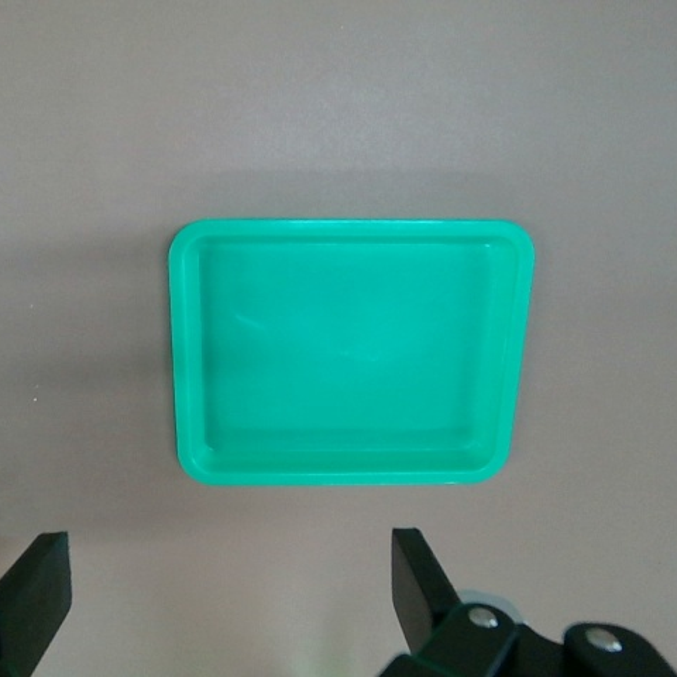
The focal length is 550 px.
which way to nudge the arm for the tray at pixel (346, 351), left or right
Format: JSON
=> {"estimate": "right"}
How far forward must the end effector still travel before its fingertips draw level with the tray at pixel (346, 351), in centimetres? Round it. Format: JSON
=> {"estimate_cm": 38}
